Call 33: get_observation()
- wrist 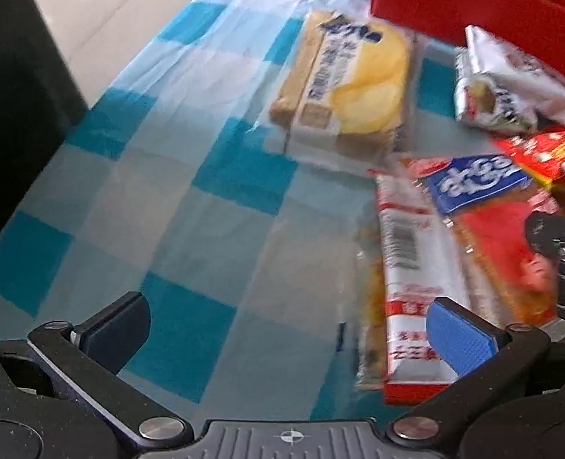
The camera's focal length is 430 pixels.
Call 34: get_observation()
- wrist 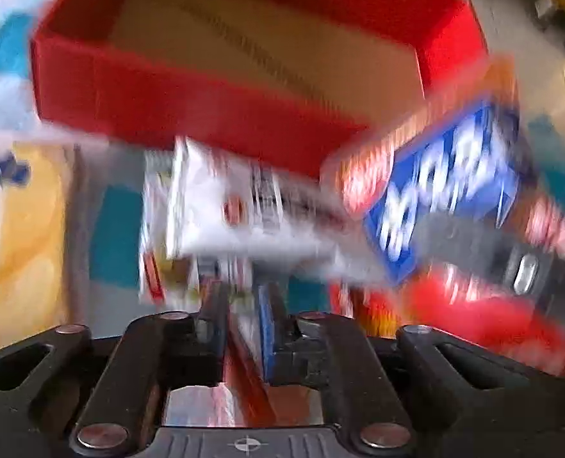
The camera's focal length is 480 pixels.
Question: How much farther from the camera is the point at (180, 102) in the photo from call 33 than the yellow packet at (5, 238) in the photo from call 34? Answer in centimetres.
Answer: 7.7 centimetres.

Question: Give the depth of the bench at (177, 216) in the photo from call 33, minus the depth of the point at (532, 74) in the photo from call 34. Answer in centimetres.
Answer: -63.1 centimetres.

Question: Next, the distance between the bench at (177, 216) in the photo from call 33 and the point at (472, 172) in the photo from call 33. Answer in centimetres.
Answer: Roughly 16.6 centimetres.

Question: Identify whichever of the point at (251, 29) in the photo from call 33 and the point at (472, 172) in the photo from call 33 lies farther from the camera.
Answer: The point at (251, 29) in the photo from call 33.

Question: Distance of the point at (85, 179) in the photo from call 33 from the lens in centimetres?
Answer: Roughly 25.7 centimetres.

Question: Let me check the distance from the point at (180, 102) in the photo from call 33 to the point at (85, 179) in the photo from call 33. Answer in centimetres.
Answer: Roughly 8.2 centimetres.

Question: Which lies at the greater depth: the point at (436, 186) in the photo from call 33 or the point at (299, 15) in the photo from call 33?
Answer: The point at (299, 15) in the photo from call 33.

